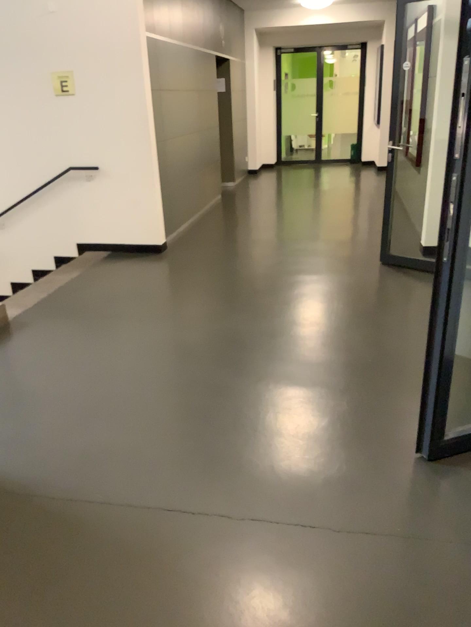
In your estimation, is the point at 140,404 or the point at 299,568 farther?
the point at 140,404

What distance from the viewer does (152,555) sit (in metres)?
1.84

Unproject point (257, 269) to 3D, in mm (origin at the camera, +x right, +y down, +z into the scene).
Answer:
(217, -350, 4922)

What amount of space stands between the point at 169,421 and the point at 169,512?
0.63 m

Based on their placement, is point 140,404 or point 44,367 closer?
point 140,404

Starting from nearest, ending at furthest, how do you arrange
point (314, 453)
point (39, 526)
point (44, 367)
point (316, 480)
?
point (39, 526) → point (316, 480) → point (314, 453) → point (44, 367)

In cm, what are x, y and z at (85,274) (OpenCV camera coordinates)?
(-140, -31, 495)

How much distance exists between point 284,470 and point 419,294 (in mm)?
2447

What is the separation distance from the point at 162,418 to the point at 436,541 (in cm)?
137

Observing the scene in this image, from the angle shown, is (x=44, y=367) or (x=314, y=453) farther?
(x=44, y=367)

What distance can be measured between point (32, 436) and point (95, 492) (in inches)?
22.9

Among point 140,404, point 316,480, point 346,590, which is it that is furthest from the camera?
point 140,404

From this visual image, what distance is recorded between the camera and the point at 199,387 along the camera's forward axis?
9.63 feet

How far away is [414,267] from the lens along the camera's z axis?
469 cm

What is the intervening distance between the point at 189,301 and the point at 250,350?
3.40 feet

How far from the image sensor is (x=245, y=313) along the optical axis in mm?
3920

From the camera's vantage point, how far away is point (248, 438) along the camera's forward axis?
8.07ft

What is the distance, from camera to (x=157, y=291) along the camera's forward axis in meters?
4.45

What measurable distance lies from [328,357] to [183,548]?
5.37 feet

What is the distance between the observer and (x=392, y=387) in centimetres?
286

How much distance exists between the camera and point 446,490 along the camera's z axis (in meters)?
2.08

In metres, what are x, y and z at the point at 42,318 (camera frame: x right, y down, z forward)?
(-1.47, 0.09, 4.00)

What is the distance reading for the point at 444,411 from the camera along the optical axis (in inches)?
86.4
